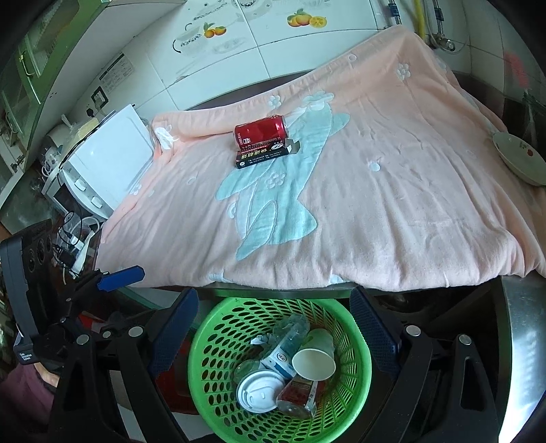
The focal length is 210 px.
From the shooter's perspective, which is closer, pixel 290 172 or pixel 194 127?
pixel 290 172

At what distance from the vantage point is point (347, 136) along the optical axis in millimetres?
379

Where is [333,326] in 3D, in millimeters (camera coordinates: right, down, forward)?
(100, 153, 307)

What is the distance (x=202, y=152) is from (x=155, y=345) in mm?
567

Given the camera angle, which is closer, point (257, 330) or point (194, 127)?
point (257, 330)

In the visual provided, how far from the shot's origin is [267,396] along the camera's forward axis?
28.7cm

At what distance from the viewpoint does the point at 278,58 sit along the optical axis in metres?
0.424

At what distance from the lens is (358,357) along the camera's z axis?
0.216m

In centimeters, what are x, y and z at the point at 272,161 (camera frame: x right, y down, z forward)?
(0.1, -13.9, 39.9)

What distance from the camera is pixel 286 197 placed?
32.4cm

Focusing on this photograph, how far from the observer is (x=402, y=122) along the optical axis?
1.165ft

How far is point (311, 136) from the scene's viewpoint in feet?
1.370

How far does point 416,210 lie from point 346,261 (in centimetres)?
13.1

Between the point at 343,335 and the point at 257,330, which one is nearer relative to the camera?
the point at 343,335

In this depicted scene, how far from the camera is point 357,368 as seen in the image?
0.215 m

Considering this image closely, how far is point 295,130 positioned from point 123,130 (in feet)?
1.678

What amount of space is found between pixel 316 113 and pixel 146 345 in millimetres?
576

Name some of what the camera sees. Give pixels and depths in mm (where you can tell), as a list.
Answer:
- green perforated basket (355,391): 194 mm
- shallow dish (520,158)
- white appliance (102,167): 414 mm
- white lid (259,390): 287 mm
- red can (260,131): 403 mm
- black box (262,154): 393 mm
